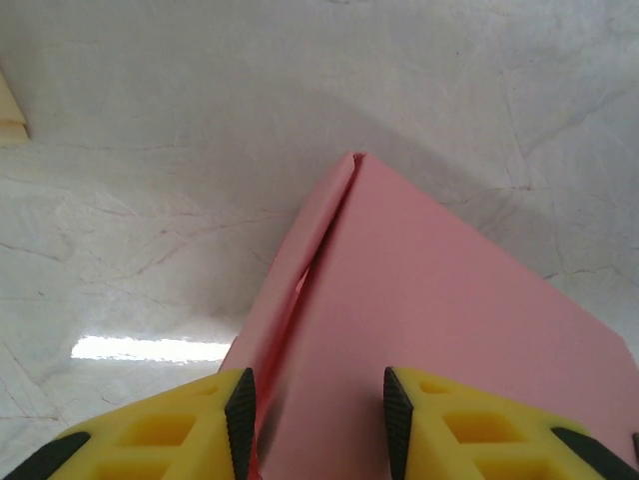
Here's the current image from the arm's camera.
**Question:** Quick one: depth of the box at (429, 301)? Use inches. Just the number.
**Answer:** 5.1

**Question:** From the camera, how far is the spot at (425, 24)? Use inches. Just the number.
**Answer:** 6.3

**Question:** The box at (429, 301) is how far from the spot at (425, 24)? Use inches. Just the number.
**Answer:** 4.5

